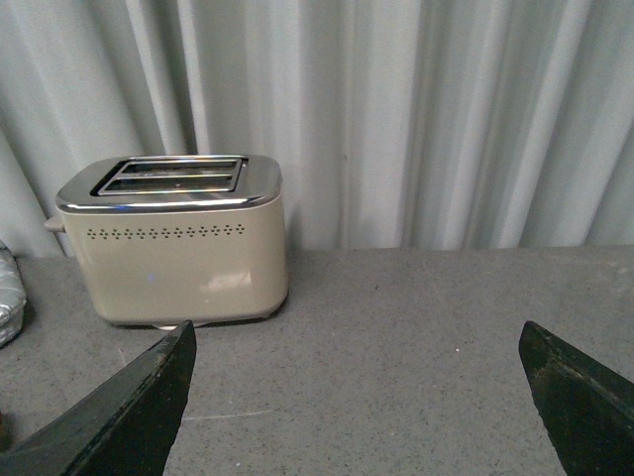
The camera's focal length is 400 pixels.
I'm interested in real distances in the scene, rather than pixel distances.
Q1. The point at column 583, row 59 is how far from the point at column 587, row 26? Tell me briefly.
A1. Around 4 cm, point to point.

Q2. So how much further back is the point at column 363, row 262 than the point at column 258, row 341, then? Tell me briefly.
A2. by 16 cm

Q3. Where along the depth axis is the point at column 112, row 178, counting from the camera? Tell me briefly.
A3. It's roughly 47 cm from the lens.

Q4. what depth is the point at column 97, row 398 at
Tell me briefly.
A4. Looks like 7 cm.

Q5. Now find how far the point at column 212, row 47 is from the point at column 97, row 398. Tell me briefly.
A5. Just about 58 cm.

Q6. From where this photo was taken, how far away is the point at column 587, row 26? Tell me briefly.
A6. That's 53 cm.

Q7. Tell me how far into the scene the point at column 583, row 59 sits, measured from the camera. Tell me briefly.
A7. 55 cm, roughly.

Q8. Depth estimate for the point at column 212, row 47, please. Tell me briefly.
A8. It's about 55 cm away.

